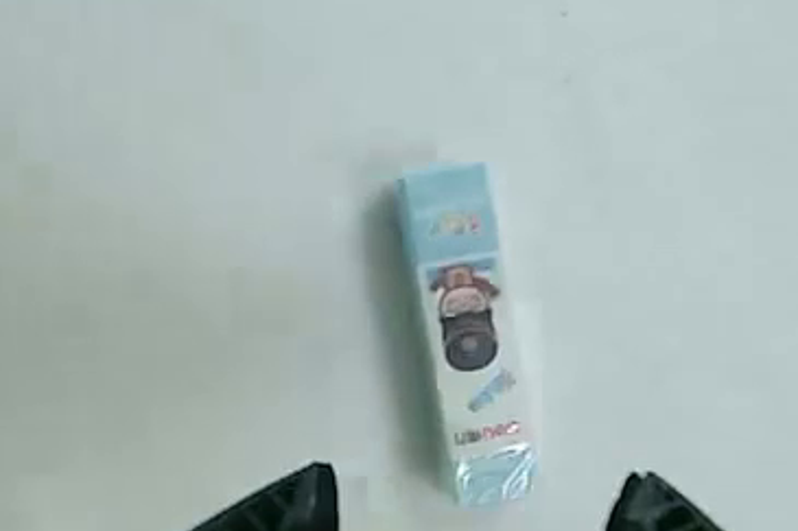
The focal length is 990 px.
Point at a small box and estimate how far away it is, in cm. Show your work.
Location: (442, 204)
Edges: (438, 169), (501, 500)
Size in the image = √((501 - 438)² + (500 - 169)²) = 337 px
Physical size ≈ 6.7 cm
Distance from the camera = focal length × physical size / size in the image = 990 × 6.7 / 337 = 19.7 cm
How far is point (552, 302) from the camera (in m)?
0.201
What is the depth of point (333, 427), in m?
0.201
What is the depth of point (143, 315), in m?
0.194
